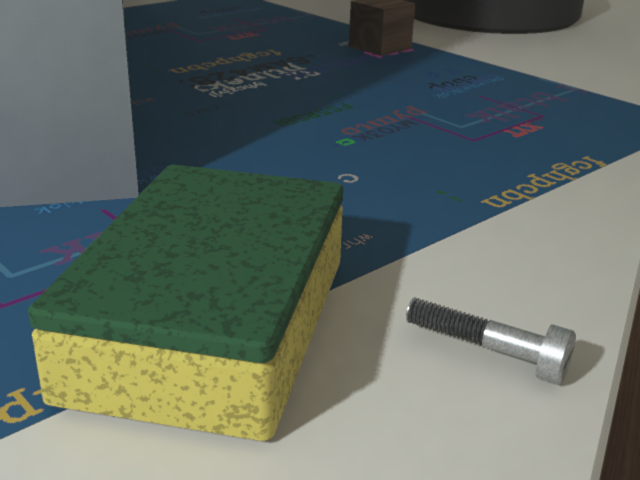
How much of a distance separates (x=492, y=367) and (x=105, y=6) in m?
0.178

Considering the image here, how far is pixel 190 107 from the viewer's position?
0.411m

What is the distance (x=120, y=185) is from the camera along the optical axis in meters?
0.311

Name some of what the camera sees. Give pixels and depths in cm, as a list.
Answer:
- bolt (500, 337): 22.1 cm
- cube (381, 26): 50.1 cm

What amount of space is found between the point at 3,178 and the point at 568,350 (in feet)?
0.688

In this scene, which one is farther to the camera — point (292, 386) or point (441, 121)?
point (441, 121)

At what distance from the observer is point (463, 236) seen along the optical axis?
29.4cm

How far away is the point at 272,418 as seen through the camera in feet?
0.628

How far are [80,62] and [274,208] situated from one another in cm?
10.0

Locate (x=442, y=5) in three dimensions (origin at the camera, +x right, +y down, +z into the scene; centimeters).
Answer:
(8.7, -16.7, 57.4)

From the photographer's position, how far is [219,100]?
423 mm

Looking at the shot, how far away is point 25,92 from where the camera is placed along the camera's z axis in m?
0.287

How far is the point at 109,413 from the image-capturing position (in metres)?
0.199

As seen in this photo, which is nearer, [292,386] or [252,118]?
[292,386]

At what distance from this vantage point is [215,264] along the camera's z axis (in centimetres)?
21.1

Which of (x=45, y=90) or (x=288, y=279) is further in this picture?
(x=45, y=90)

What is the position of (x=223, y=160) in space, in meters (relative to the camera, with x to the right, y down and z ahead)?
(-0.042, -0.035, 0.351)

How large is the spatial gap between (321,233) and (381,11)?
11.99 inches
